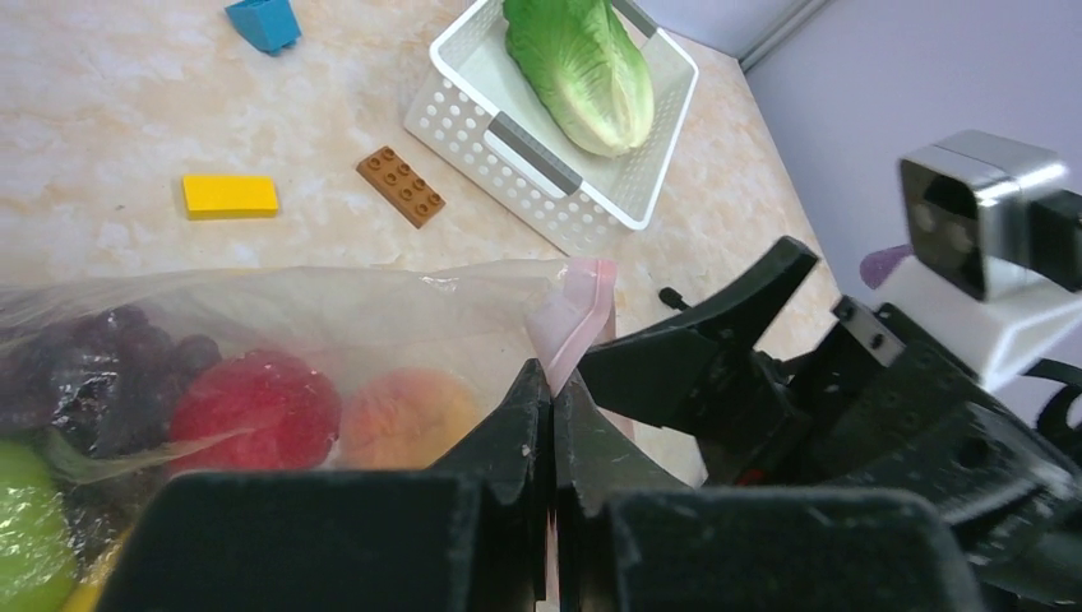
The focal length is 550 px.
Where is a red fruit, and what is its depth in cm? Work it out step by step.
Location: (260, 395)
Endpoints: (175, 411), (339, 409)
Apparent span = √((339 - 175)² + (411 - 409)²) = 164 px
True span ≈ 7.5 cm
Distance = focal length · true span / apparent span = 550 · 7.5 / 164 = 25.2 cm
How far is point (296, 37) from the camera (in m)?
0.429
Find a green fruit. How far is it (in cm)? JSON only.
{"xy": [35, 551], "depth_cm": 21.5}
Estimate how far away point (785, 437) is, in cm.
20.8
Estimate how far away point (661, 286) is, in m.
0.556
